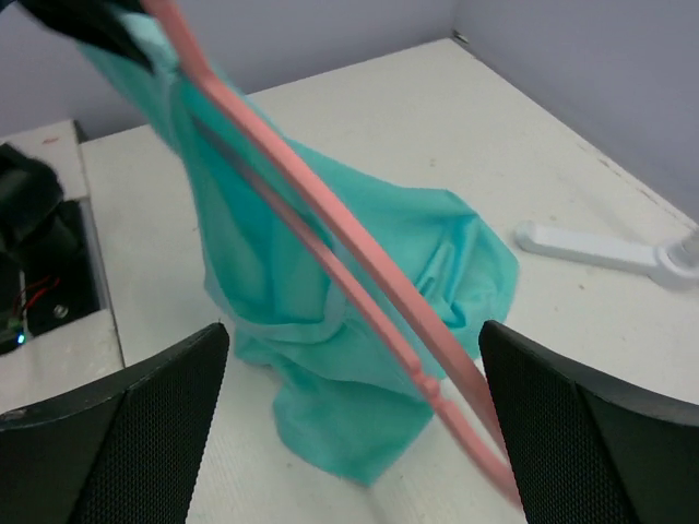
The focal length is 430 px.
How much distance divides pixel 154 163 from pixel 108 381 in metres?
0.625

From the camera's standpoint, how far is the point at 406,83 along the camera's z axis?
760 mm

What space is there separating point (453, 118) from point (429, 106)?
49 mm

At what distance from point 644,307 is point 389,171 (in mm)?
364

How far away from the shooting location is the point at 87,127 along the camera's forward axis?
2.314 feet

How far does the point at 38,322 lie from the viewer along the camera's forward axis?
46.4 cm

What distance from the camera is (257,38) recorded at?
730mm

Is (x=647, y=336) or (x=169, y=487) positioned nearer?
(x=169, y=487)

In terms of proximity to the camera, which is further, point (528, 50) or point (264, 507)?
point (528, 50)

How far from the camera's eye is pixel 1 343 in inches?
17.88

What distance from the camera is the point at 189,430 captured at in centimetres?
11.5

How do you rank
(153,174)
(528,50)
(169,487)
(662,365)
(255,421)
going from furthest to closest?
(528,50) → (153,174) → (662,365) → (255,421) → (169,487)

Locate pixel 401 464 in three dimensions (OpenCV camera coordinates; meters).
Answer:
(0.039, 0.178, 0.388)

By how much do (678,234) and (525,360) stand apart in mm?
582

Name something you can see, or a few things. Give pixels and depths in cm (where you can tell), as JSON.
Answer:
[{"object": "t-shirt", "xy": [360, 420], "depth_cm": 40.7}, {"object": "hanger", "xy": [430, 329]}]

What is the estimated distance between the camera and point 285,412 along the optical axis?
0.405m

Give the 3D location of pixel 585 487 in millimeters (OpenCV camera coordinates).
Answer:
(44, 42, 82)

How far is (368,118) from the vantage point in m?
0.700
